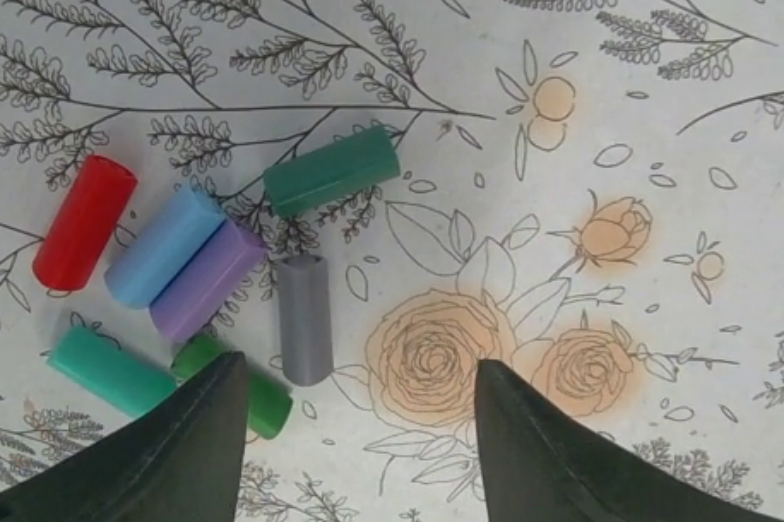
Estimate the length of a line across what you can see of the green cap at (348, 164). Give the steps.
Physical span ≈ 3.1 cm
Opposite edges: (267, 196), (393, 147)
Span in pixels = √((393 - 267)² + (196 - 147)²) = 135 px
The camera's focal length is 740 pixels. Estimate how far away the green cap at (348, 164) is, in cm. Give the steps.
Distance from the camera = focal length × physical span / span in pixels = 740 × 3.1 / 135 = 17.0 cm
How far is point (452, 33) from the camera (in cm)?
16.9
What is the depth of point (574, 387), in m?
0.202
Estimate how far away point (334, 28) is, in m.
0.165
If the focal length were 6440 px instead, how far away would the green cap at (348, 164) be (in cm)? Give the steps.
Distance from the camera = focal length × physical span / span in pixels = 6440 × 3.1 / 135 = 147.9 cm
